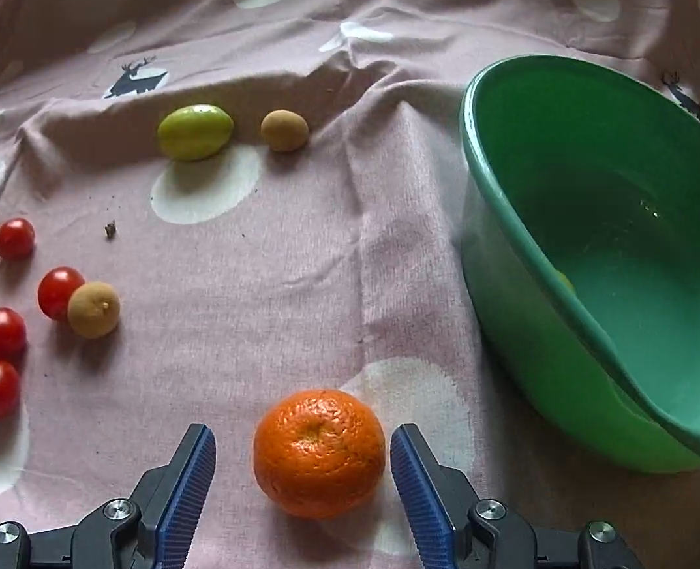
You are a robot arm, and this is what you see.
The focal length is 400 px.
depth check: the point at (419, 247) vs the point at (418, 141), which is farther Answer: the point at (418, 141)
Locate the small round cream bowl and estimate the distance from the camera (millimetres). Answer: can't see any small round cream bowl
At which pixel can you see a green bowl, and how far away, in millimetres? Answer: (507, 247), 92 mm
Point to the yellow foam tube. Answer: not in the image
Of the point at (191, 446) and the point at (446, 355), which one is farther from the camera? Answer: the point at (446, 355)
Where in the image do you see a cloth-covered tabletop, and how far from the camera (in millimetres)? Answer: (240, 286), 163 mm
